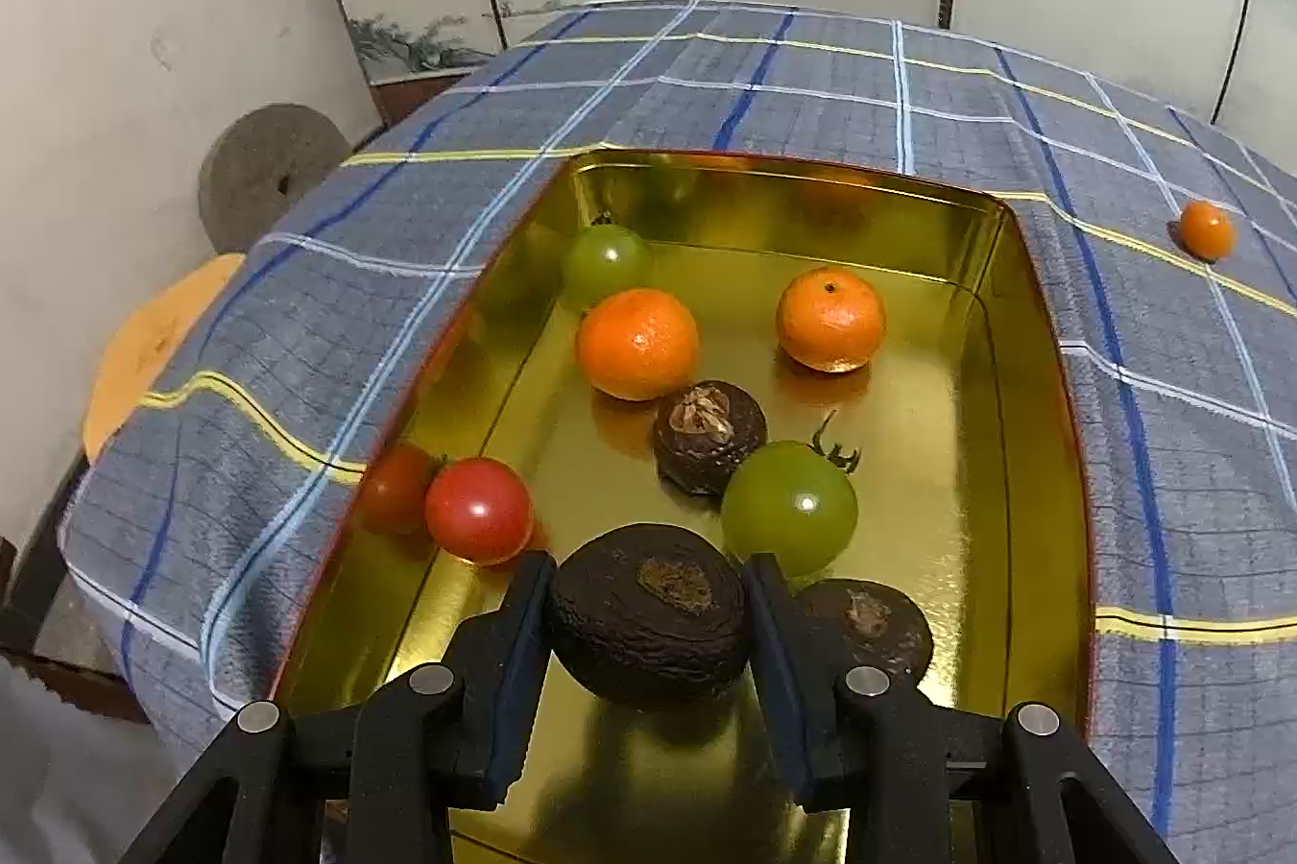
Robot gripper fingers open to 15 millimeters: is the dark brown fruit @ (645, 611) narrow enough to fit between them? Yes or no?
=> No
Which way along the image's horizontal axis does the round grey stone disc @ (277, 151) need to go to meet the gold tray @ (656, 831)? Reply with left or right.
=> Right
Considering only the image's vertical axis, to reach the gold tray @ (656, 831), which way does the dark brown fruit @ (645, 611) need to move?
=> Down
To end up at the dark brown fruit @ (645, 611), should the round grey stone disc be nudged left or right?
=> Right
The round grey stone disc is where the dark brown fruit @ (645, 611) needs to go. Does it have to move closer to the camera or farther from the camera?
=> Farther
is the dark brown fruit @ (645, 611) down or up from the round grey stone disc in the frame
=> Down
camera-relative depth of the gold tray @ (656, 831) versus the round grey stone disc: closer or farther?
=> Closer
